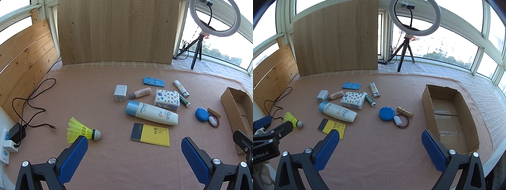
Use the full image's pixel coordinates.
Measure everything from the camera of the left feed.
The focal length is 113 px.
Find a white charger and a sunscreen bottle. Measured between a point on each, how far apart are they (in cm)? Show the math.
White charger: at (120, 93), depth ≈ 32.9 cm
Sunscreen bottle: at (151, 113), depth ≈ 28.7 cm
Gap across the image ≈ 10.2 cm
Depth gap = 32.9 - 28.7 = 4.2 cm
Distance = √(gap across the image² + depth gap²) = √(10.2² + 4.2²) = 11.0 cm
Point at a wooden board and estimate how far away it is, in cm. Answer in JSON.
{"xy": [116, 22], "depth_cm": 37.7}
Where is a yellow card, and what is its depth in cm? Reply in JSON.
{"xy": [151, 134], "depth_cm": 27.4}
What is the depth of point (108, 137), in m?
0.27
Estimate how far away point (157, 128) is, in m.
0.29
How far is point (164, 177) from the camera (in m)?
0.21
